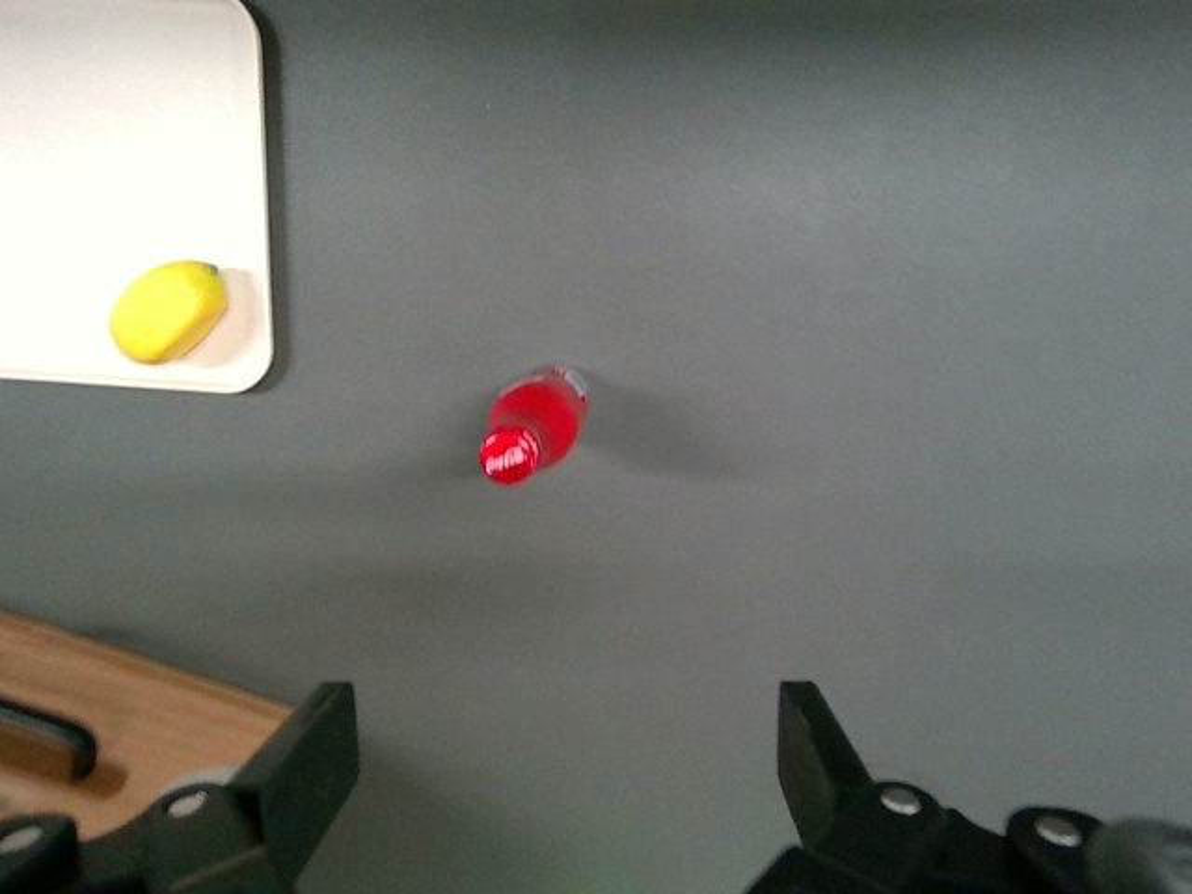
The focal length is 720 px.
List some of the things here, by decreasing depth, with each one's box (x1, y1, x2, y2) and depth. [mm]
white tray: [0, 0, 272, 393], 485 mm
yellow mango: [110, 261, 227, 365], 466 mm
red bottle: [479, 367, 587, 486], 357 mm

